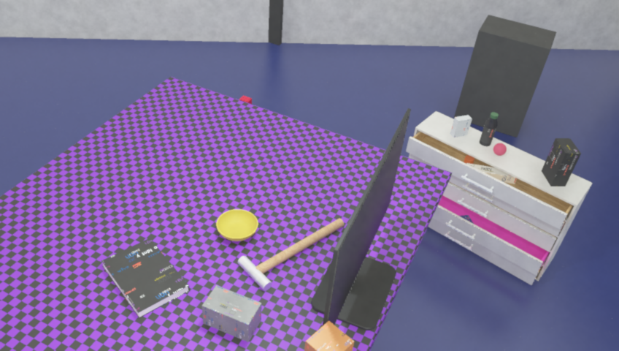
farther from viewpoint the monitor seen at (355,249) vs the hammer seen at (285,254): hammer
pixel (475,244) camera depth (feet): 8.1
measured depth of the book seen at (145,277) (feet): 4.6
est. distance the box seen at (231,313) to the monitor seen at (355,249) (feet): 1.1
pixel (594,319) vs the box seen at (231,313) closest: box seen at (231,313)
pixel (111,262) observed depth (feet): 4.7
